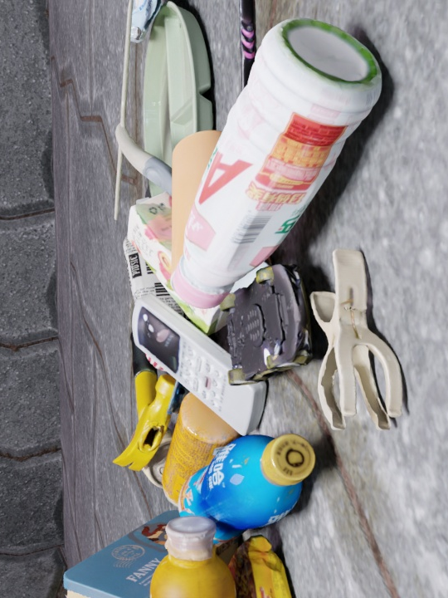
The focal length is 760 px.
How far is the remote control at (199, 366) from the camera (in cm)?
65.3
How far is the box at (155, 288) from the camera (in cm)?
76.7
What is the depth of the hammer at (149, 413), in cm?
91.2
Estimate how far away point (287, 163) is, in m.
0.426
